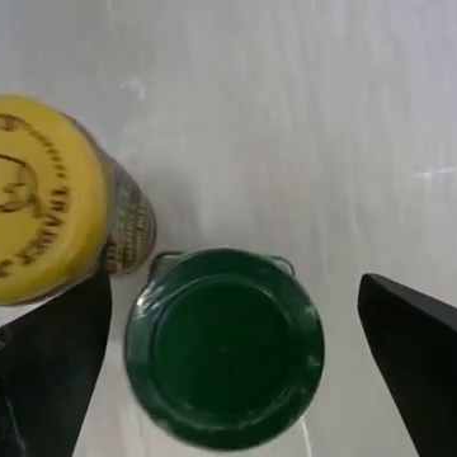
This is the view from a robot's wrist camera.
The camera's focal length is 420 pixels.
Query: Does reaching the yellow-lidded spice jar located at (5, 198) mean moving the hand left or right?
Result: left
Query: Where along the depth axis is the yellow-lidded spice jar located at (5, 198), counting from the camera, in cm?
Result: 8.9cm
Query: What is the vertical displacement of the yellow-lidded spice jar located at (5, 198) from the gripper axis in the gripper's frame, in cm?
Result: 3.0cm up
